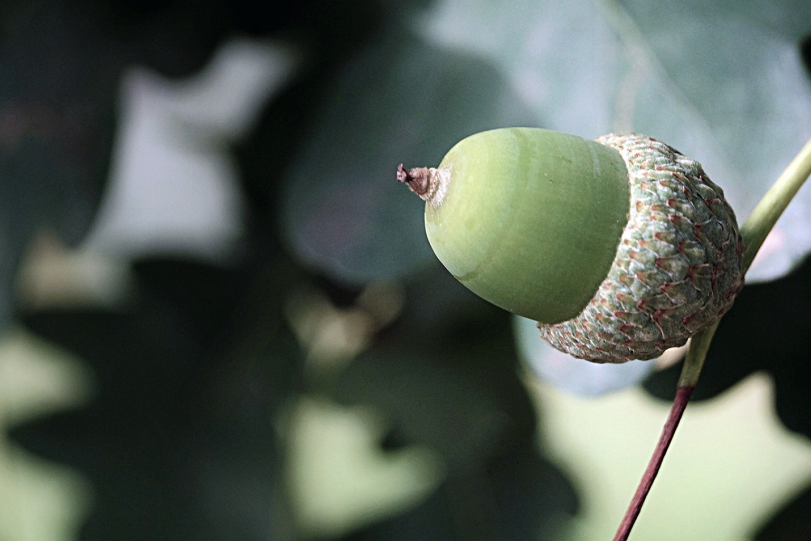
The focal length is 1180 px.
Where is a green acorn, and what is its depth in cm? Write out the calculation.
Location: (584, 238)
Opposite edges: (398, 177), (742, 283)
Apparent size = √((742 − 398)² + (283 − 177)²) = 360 px
Physical size ≈ 2.5 cm
Distance from the camera = focal length × physical size ÷ apparent size = 1180 × 2.5 ÷ 360 = 8.2 cm
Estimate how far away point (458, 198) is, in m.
0.079
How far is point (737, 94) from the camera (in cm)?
10.8
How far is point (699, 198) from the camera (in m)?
0.085
